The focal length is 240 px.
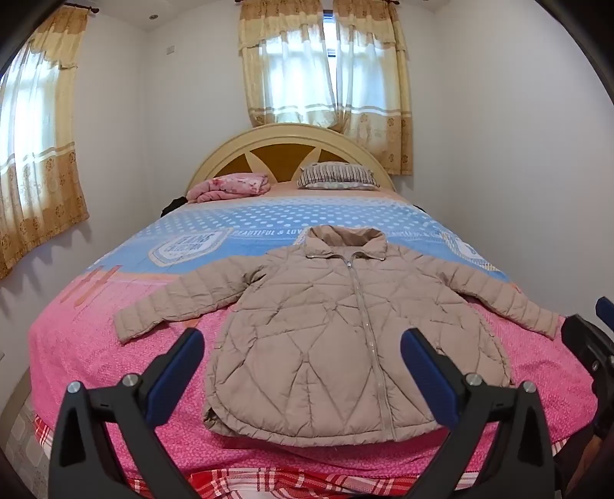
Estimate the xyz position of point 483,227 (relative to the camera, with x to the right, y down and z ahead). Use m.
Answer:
(1.469, -0.271, 1.460)

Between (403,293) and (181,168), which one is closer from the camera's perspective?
(403,293)

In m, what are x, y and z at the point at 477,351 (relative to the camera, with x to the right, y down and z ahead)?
(0.302, 0.153, 0.297)

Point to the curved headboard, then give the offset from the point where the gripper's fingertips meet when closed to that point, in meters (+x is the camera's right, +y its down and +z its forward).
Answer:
(288, 134), offset (-0.104, -1.110, 1.658)

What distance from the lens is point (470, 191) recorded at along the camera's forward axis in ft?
5.068

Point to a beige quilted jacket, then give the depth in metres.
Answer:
(314, 299), 0.457 metres

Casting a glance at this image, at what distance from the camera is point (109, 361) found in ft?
1.044

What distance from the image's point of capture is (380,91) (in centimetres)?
157.3

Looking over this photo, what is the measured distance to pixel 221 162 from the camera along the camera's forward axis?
190.6 centimetres

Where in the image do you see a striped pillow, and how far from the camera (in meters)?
(337, 176), 1.687 meters

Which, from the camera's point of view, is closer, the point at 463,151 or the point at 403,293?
the point at 403,293

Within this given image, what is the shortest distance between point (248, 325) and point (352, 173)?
61.68 inches

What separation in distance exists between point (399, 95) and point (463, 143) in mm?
695

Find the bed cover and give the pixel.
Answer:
(96,346)

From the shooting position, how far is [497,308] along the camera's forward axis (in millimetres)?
392

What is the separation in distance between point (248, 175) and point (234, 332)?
1.515m

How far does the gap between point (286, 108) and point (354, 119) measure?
60.1cm

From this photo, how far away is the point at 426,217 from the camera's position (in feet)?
3.529

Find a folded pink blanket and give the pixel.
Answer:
[234,184]

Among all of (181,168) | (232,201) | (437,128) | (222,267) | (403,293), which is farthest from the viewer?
(181,168)

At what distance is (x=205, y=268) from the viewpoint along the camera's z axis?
1.888ft

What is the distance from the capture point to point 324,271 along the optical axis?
582mm
